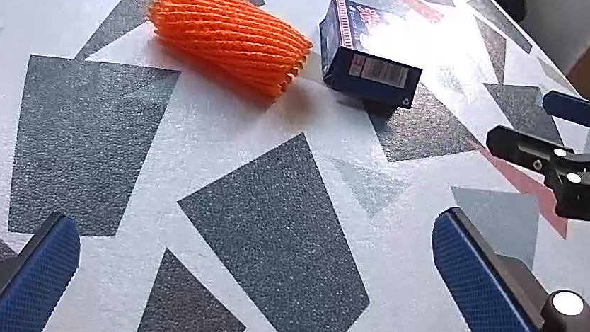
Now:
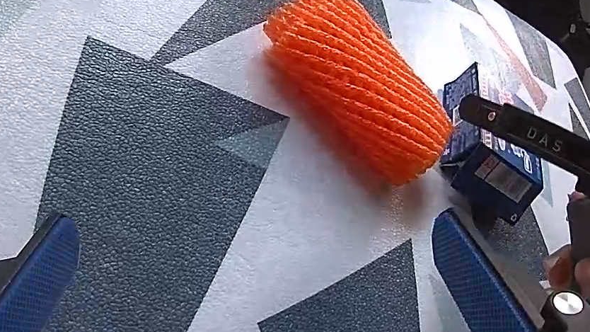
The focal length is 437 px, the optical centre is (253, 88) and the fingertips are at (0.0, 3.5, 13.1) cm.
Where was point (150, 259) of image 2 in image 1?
[92, 171]
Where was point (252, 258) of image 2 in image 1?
[165, 159]
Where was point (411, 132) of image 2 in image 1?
[264, 48]
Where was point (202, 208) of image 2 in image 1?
[124, 135]
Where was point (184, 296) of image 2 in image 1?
[119, 190]
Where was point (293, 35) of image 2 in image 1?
[164, 13]
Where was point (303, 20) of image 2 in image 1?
[170, 2]
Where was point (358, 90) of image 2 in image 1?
[217, 33]
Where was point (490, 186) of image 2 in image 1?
[368, 80]
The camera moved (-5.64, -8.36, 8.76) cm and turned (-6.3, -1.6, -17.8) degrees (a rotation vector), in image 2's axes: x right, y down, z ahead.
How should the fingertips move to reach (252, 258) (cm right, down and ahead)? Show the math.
In image 1: (165, 159)
Lens distortion: small
Without the rotation = (165, 159) rotated by (6.3, 1.6, 17.8) degrees = (168, 83)
Shift in y = 83 - 258 = -175 px
Pixels from centre = 83 - 88 = -5 px
Depth = (focal length * move down - pixels from centre * move ahead) / shift = (437 * (-8.36) - (-5) * 8.76) / (-175) = (-3653.32 - (-43.8)) / (-175) = -3609.52 / (-175) = 20.6 cm
Right of the camera ~ 0.0 cm
Down from the camera ~ 8.5 cm
From the fingertips = (right, down, depth) - fingertips = (0.0, 8.5, 20.6) - (0.0, 3.5, 13.1) = (0.0, 5.0, 7.5) cm
Is that point where the fingertips would close? no
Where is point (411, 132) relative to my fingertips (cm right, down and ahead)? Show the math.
In image 1: (264, 48)
Lens distortion: small
Without the rotation = (264, 48) rotated by (6.3, 1.6, 17.8) degrees = (296, 7)
Shift in y = 7 - 132 = -125 px
Pixels from centre = 7 - 88 = -81 px
Depth = (focal length * move down - pixels from centre * move ahead) / shift = (437 * (-8.36) - (-81) * 8.76) / (-125) = (-3653.32 - (-709.56)) / (-125) = -2943.76 / (-125) = 23.6 cm
Right of the camera ~ 8.9 cm
Down from the camera ~ 2.5 cm
From the fingertips = (right, down, depth) - fingertips = (8.9, 2.5, 23.6) - (0.0, 3.5, 13.1) = (8.9, -1.0, 10.5) cm
Is that point where the fingertips would close? no
